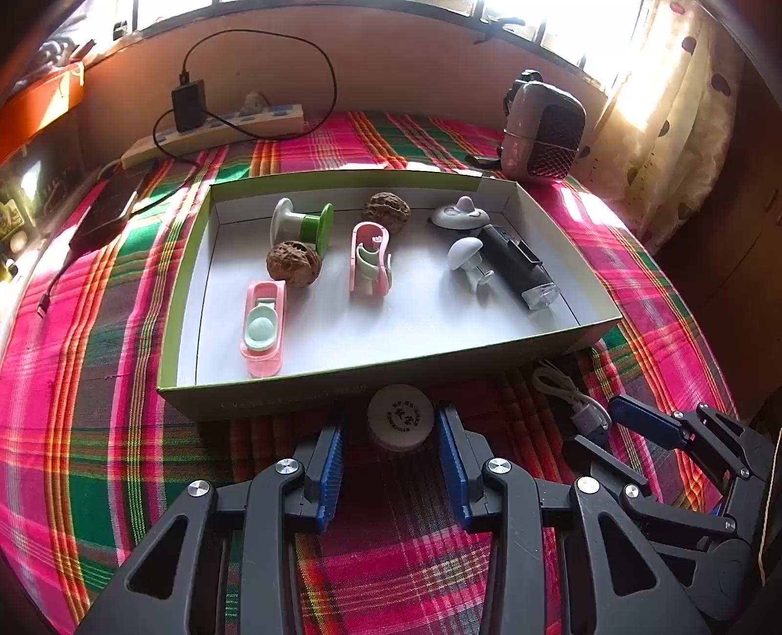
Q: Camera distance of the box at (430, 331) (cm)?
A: 15.9 cm
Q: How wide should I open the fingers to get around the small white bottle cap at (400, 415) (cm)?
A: 2.6 cm
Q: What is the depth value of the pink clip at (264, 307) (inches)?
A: 4.8 in
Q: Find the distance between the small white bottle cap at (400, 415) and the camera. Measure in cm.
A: 11.3 cm
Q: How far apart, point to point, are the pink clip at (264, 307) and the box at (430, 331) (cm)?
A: 8.5 cm
